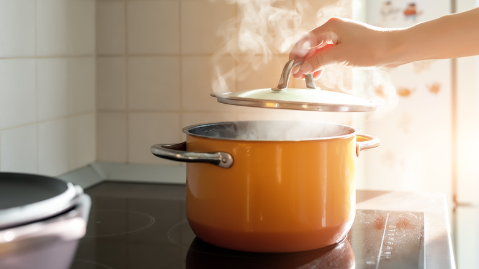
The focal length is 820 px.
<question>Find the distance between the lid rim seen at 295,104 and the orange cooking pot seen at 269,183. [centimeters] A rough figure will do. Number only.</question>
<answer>12</answer>
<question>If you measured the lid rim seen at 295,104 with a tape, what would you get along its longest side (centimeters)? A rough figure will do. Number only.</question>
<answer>24</answer>
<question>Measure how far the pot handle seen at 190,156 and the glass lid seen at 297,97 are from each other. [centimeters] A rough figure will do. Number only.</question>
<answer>19</answer>
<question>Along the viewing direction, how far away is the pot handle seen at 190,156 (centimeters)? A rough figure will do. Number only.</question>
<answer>113</answer>
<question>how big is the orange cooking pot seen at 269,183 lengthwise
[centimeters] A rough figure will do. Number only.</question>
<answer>29</answer>
